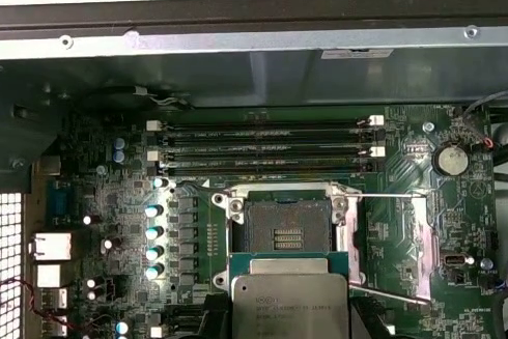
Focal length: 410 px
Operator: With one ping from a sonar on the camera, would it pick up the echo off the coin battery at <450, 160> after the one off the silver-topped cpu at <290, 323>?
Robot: yes
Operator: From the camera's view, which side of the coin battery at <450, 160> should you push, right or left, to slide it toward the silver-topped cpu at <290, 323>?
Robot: right
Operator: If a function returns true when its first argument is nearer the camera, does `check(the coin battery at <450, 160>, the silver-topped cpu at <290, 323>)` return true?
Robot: no
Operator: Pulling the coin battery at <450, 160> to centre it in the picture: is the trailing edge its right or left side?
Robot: right
